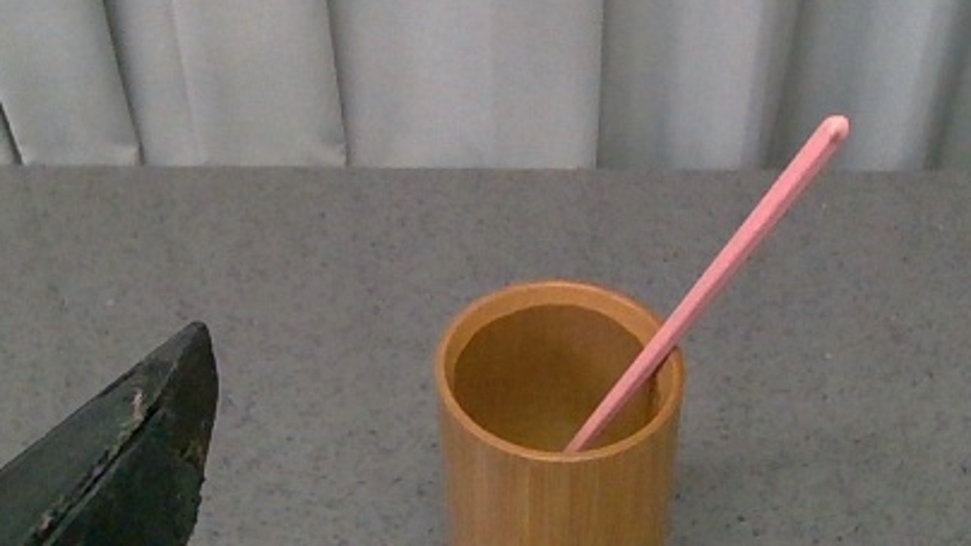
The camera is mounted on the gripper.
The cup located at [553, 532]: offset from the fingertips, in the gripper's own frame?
Right by 0.005 m, down by 0.182 m, forward by 0.116 m.

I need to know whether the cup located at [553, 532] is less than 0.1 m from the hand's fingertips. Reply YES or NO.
NO.

